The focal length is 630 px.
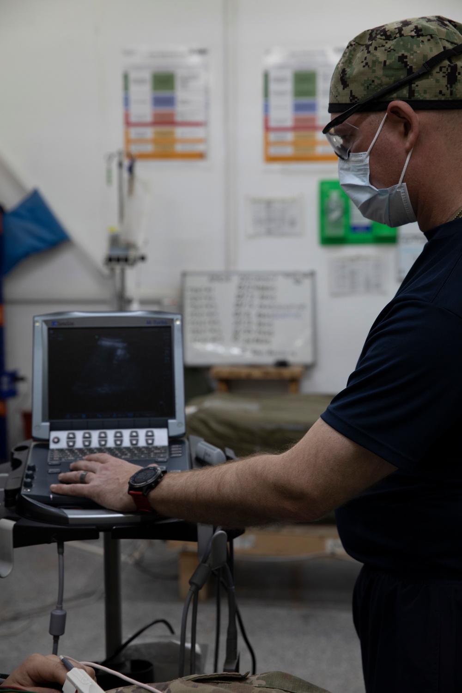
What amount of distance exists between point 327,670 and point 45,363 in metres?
1.36

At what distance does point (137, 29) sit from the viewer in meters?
3.65

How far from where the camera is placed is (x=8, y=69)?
3738mm

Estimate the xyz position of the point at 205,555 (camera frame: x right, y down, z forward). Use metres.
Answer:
(-0.04, 0.36, 1.10)

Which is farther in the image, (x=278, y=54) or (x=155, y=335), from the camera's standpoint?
(x=278, y=54)

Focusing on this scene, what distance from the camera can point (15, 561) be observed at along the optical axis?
271 centimetres

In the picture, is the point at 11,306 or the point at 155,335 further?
the point at 11,306

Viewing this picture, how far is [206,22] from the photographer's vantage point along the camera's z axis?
3615 millimetres

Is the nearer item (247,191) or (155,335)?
(155,335)

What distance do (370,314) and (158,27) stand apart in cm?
206

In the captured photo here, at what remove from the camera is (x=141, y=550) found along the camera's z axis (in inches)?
110

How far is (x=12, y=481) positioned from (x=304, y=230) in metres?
2.81

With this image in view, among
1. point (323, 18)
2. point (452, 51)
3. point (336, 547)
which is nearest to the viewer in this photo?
point (452, 51)

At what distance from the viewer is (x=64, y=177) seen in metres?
3.76

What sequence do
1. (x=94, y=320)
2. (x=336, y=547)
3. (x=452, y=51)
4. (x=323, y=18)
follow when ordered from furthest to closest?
(x=323, y=18)
(x=336, y=547)
(x=94, y=320)
(x=452, y=51)

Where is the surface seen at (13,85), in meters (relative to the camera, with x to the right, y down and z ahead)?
(-1.29, -1.55, 3.75)

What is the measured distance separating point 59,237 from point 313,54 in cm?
180

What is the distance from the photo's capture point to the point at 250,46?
3.60m

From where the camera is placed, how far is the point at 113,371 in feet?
4.09

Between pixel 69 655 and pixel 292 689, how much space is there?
1.42 meters

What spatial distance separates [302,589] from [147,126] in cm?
265

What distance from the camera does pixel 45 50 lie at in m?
3.71

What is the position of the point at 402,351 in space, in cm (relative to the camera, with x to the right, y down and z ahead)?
(21, 1, 77)
